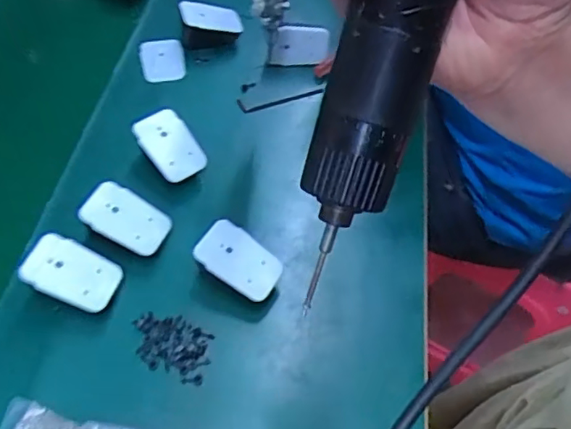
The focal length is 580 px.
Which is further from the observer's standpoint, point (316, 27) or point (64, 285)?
point (316, 27)

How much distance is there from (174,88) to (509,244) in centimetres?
45.0

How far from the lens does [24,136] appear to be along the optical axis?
964 mm

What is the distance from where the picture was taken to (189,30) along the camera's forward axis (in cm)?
65.9

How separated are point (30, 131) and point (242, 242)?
635 millimetres

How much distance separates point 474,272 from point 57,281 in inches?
26.07

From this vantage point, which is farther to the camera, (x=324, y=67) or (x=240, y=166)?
(x=324, y=67)

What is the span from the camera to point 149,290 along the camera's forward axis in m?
0.48

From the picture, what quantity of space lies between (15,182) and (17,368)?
62.4cm

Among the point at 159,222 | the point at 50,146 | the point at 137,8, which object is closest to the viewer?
the point at 159,222

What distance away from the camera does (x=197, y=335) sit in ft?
1.53

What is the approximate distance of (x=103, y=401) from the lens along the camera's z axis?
43.2 cm

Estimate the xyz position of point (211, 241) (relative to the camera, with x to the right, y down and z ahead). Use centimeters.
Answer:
(-6.1, 2.2, 47.4)

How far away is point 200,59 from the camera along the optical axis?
0.67m

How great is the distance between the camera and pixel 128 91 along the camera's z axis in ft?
2.01

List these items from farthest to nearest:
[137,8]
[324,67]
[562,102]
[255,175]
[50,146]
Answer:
[50,146] → [137,8] → [324,67] → [255,175] → [562,102]

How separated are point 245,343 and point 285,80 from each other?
12.98 inches

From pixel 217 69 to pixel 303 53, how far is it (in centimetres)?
10.0

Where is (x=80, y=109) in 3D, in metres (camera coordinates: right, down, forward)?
(-0.333, -0.171, 0.940)

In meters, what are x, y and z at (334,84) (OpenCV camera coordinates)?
(0.017, -0.046, 0.206)

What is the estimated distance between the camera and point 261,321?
18.89 inches

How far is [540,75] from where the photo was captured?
0.22 m

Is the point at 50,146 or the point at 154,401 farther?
the point at 50,146
